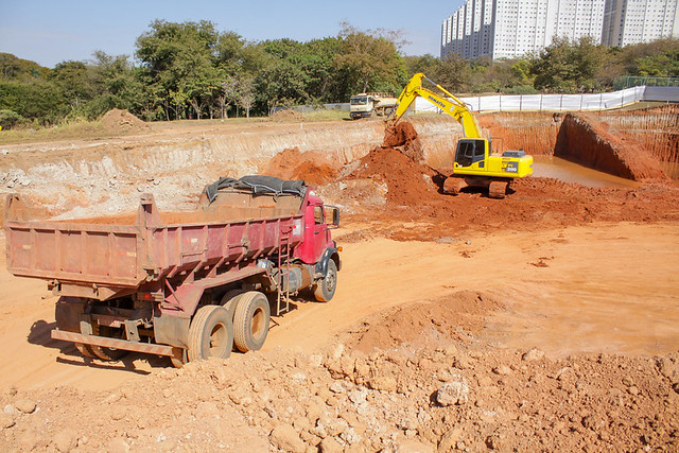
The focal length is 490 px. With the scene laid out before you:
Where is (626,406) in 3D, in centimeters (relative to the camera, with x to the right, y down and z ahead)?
(302, 190, 517)

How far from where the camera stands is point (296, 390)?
238 inches

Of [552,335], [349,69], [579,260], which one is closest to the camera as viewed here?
[552,335]

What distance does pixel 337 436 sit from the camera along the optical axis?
5328 mm

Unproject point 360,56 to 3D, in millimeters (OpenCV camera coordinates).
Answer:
(2066, -16953, 49094)

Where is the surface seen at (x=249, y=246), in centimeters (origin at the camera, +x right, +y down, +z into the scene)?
(-136, 30, 743)

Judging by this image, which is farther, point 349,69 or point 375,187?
point 349,69

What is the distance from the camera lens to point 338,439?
17.2 ft

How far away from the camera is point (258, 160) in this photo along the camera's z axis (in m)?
24.0

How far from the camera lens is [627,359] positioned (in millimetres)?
6070

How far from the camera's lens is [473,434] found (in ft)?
16.9

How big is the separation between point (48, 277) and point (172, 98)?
37.6 m

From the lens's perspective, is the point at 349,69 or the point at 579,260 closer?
the point at 579,260

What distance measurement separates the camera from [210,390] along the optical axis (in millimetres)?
5840

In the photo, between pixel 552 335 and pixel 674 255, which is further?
pixel 674 255

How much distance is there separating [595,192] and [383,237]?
1331 centimetres

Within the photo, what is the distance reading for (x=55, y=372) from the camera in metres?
7.00

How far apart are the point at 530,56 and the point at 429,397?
3112 inches

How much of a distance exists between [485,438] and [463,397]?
23.5 inches

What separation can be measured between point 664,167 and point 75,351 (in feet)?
119

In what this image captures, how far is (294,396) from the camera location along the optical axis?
19.6 ft

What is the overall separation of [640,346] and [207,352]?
6765mm

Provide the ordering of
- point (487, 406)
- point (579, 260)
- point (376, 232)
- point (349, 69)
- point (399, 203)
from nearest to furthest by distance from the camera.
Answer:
point (487, 406)
point (579, 260)
point (376, 232)
point (399, 203)
point (349, 69)
